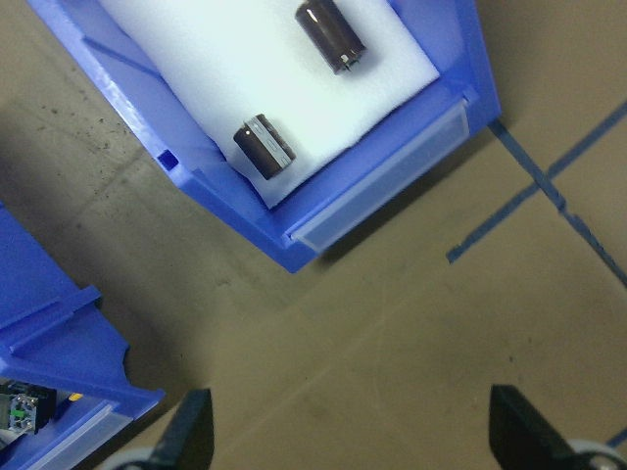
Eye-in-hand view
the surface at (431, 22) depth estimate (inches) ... 12.1
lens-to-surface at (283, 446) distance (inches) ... 17.0
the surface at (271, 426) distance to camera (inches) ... 16.9
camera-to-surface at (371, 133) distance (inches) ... 14.4
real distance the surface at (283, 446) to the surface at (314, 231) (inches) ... 9.0
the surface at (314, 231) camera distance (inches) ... 13.3
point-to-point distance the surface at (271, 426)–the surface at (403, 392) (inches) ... 5.0
